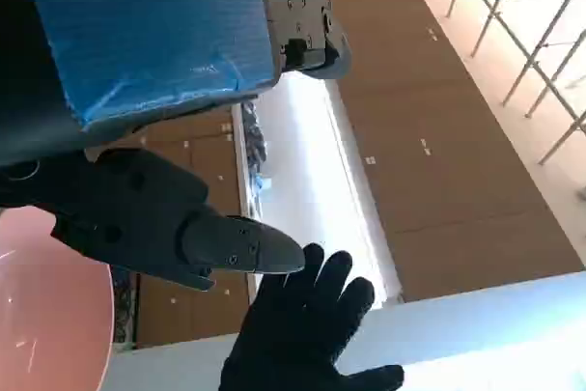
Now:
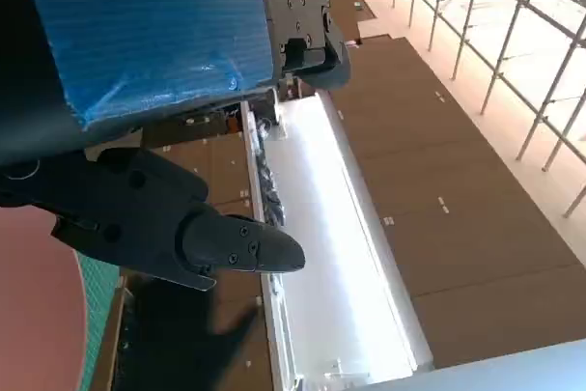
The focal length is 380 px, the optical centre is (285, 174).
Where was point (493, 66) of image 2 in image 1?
[491, 4]
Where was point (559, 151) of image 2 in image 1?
[545, 97]
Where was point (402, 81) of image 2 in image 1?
[395, 16]
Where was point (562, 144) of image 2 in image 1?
[549, 91]
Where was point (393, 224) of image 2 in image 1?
[374, 163]
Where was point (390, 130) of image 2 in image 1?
[379, 69]
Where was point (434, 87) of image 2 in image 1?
[428, 24]
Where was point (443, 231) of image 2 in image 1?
[423, 173]
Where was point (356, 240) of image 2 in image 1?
[337, 179]
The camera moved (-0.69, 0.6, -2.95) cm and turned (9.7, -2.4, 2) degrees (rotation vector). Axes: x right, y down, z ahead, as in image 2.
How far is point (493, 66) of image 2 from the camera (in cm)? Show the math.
Same point in image 1: (491, 4)
Lens distortion: small
Without the rotation = (491, 4) rotated by (-9.7, 2.4, -2) degrees = (494, 67)
Disparity in x = 494 - 493 = 1 px, too small to triangulate
Depth ≈ 347.6 cm
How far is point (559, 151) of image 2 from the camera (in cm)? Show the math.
Same point in image 1: (545, 97)
Lens distortion: small
Without the rotation = (545, 97) rotated by (-9.7, 2.4, -2) degrees = (561, 152)
Disparity in x = 561 - 559 = 2 px, too small to triangulate
Depth ≈ 280.4 cm
